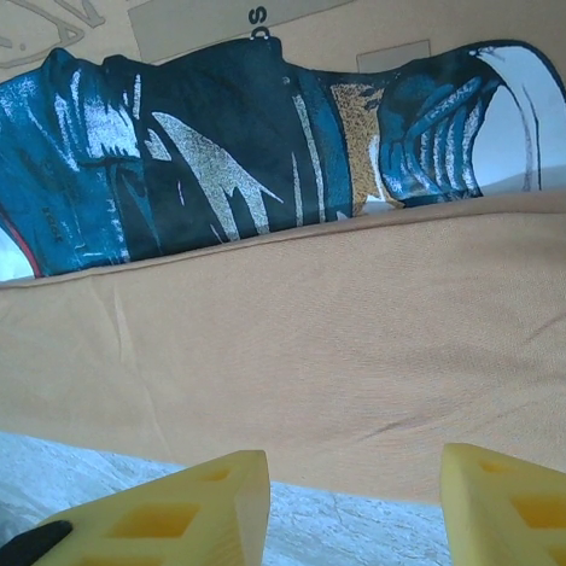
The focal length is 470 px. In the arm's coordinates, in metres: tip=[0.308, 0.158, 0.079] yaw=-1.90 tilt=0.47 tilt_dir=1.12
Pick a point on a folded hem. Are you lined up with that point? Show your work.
Folded hem: at (384, 363)
Spot straight below the gripper: (447, 331)
Gap right in the picture ~ -0.021 m
Gap up in the picture ~ -0.017 m
Picture right, in the arm's axes = (cos(yaw), sin(yaw)) = (cos(-1.90), sin(-1.90)) = (-0.323, -0.946)
Picture up, in the arm's axes = (-sin(yaw), cos(yaw)) = (0.946, -0.323)
Move = gap right * picture right + gap up * picture up = -0.021 * (-0.323, -0.946) + (-0.017) * (0.946, -0.323) = (-0.009, 0.025) m
New position = tip + move = (0.308, 0.158) + (-0.009, 0.025) = (0.299, 0.183) m
Distance to move = sqrt((-0.009)**2 + 0.025**2) = 0.027 m
Lined up (within 0.02 m)? 0.027 >= 0.02, so no
